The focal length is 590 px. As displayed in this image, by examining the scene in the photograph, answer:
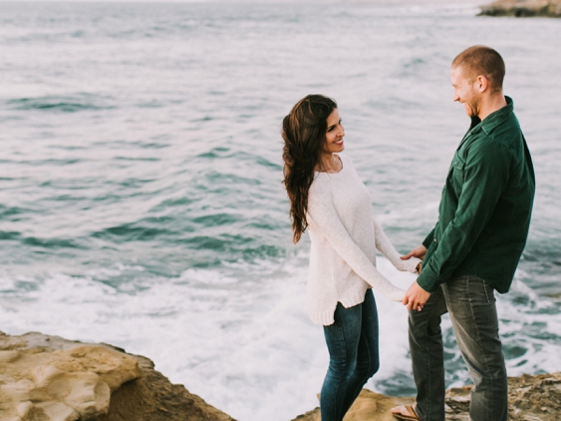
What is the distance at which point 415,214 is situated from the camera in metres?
9.75

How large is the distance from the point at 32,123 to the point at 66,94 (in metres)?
3.96

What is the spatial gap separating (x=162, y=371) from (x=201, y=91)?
1696 cm

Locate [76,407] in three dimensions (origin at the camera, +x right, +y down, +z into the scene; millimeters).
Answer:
(-1167, 1128, 3515)

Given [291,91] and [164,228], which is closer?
[164,228]

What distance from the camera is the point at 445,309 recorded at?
3.01 meters

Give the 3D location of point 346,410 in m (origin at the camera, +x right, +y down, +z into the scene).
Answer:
(0.36, 1.09, 3.26)

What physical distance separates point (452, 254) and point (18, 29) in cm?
5536

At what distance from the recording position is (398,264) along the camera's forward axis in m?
3.27

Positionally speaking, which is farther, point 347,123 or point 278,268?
point 347,123

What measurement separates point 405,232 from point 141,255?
391cm

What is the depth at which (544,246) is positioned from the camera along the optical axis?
8.12 metres

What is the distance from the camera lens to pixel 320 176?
9.53ft

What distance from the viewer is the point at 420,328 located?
122 inches

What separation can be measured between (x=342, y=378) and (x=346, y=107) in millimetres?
15752

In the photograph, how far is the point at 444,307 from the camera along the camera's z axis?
9.92 ft

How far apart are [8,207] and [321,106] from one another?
345 inches

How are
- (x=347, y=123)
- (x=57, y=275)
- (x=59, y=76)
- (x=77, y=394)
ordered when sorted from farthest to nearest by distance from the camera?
(x=59, y=76) > (x=347, y=123) > (x=57, y=275) > (x=77, y=394)

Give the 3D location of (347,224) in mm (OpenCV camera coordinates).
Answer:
(338, 72, 2967)

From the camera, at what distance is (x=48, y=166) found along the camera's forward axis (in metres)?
12.6

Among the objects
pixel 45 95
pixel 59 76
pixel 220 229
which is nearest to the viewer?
pixel 220 229

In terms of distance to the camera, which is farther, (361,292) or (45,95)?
(45,95)

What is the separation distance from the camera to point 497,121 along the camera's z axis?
2573mm
